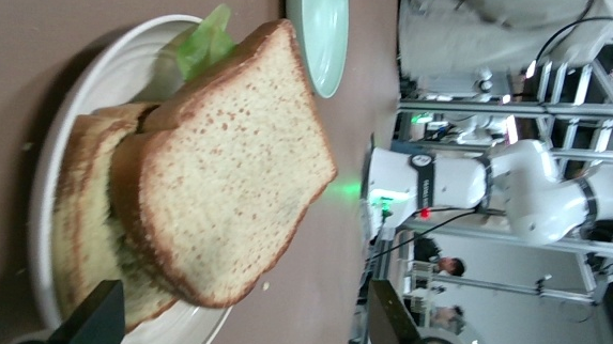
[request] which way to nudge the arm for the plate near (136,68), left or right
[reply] Left.
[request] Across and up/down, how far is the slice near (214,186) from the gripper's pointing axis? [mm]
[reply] Left by 19 millimetres, up by 33 millimetres.
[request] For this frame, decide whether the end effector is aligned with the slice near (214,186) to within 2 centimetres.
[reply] No.
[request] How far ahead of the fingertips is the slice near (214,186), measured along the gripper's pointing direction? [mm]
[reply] 39 millimetres.
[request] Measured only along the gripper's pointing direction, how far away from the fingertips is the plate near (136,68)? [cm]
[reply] 5.7 centimetres.
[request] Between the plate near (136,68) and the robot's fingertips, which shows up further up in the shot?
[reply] The plate near (136,68).
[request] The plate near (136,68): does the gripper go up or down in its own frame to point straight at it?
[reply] Up.
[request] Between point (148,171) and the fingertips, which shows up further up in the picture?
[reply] Point (148,171).
